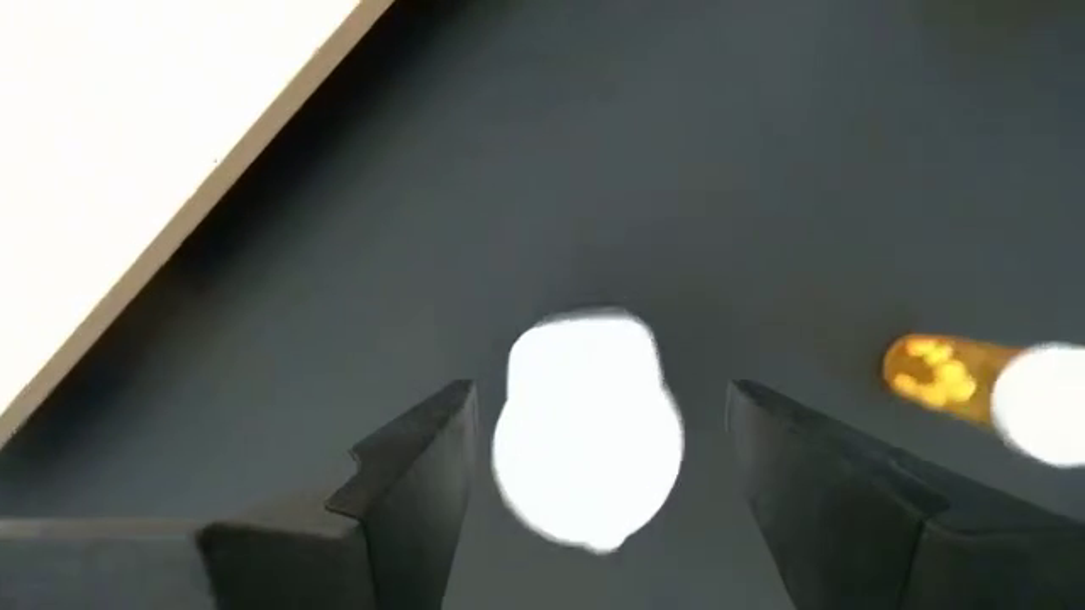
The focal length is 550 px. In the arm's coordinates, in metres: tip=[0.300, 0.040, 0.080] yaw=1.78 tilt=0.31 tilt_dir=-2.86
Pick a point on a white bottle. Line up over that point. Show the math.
White bottle: at (584, 422)
Where the gripper would land: (594, 394)
Offset right in the image ≈ -0.002 m
Offset up in the image ≈ -0.006 m
Image right, in the arm's axes = (cos(yaw), sin(yaw)) = (cos(1.78), sin(1.78)) = (-0.208, 0.978)
Image up, in the arm's axes = (-sin(yaw), cos(yaw)) = (-0.978, -0.208)
Move = offset right × image right + offset up × image up = -0.002 × (-0.208, 0.978) + (-0.006) × (-0.978, -0.208) = (0.006, -0.001) m
Goal = tip + move = (0.300, 0.040) + (0.006, -0.001) = (0.306, 0.039) m
Distance to move = √(0.006² + (-0.001)²) = 0.006 m
Lined up to begin with (within 0.02 m)? 0.006 < 0.02, so yes
